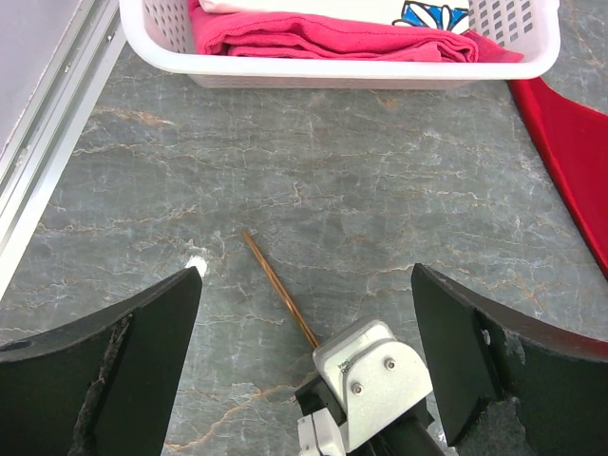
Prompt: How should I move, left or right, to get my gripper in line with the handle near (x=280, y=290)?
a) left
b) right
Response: a

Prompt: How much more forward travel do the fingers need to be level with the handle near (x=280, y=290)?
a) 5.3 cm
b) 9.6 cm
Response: b

